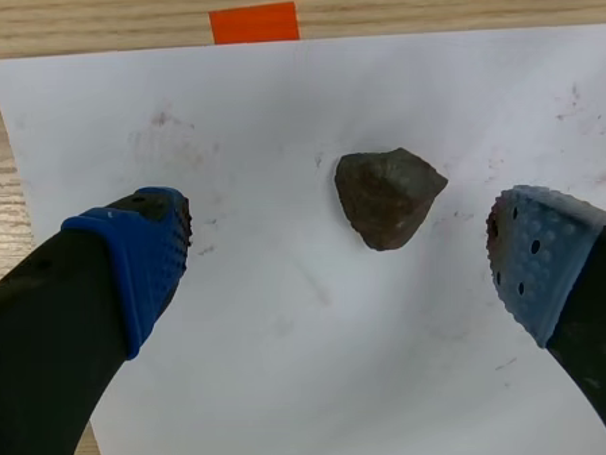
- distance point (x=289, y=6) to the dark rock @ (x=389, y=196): 4.9 cm.
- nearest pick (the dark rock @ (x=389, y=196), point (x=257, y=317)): The dark rock @ (x=389, y=196).
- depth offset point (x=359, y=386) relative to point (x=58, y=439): 8.7 cm.
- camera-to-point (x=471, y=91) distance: 12.7 cm.
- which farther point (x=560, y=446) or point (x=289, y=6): Point (x=560, y=446).
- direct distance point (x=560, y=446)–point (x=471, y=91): 13.0 cm.
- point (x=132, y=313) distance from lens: 10.2 cm.
